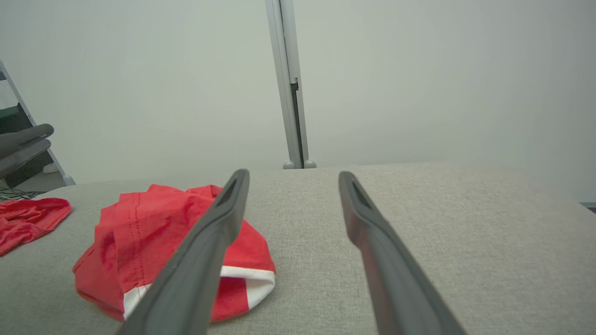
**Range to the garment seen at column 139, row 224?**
It's 20 cm away.

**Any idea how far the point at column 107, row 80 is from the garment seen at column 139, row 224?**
It comes to 78 cm.

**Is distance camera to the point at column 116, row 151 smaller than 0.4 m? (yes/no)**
no

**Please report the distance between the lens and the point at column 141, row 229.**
It's about 20 cm away.

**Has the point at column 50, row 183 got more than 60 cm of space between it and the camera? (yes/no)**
yes

